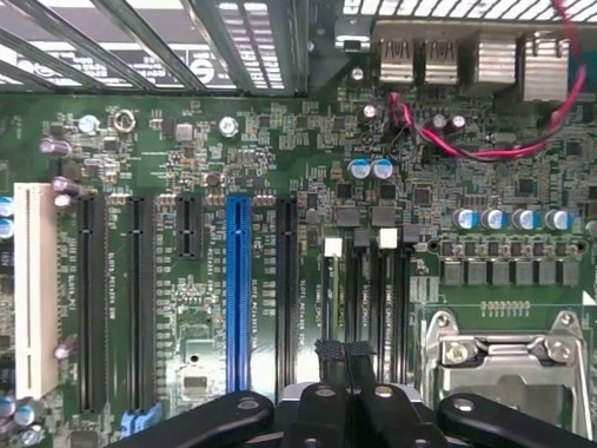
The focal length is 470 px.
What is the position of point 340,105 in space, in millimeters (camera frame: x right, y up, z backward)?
(18, 51, -196)

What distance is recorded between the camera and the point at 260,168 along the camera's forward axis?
0.198 meters

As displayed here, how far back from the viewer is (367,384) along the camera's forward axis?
0.116m

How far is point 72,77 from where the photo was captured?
6.97 inches

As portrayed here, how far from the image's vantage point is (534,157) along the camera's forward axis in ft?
0.641

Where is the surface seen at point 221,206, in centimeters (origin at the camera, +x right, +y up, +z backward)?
(-3.2, 0.7, -20.0)

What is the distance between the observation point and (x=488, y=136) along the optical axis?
19.5cm

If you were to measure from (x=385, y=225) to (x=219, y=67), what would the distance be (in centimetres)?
9.0

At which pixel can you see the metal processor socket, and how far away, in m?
(515, 375), 0.197 m

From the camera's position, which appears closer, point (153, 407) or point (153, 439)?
point (153, 439)

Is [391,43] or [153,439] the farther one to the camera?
[391,43]

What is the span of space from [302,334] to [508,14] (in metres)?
0.147

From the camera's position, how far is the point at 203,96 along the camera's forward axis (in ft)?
0.643

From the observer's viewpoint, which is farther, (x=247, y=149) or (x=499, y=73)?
(x=247, y=149)

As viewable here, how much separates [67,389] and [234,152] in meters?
0.124

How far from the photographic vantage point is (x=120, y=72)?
6.65 inches

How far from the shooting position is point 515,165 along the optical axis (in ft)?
0.643

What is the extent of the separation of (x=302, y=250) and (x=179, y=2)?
116 mm
